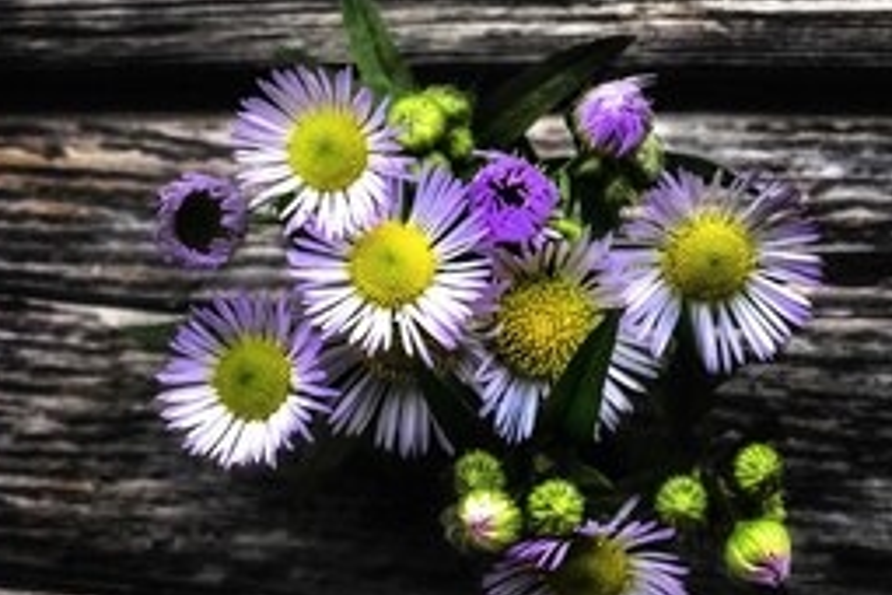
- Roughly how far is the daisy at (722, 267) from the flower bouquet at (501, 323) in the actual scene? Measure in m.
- 0.018 metres.
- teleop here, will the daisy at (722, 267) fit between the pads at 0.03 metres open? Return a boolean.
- True
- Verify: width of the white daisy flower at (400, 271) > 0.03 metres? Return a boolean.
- False
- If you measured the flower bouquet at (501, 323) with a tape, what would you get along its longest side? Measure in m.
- 0.054 metres.
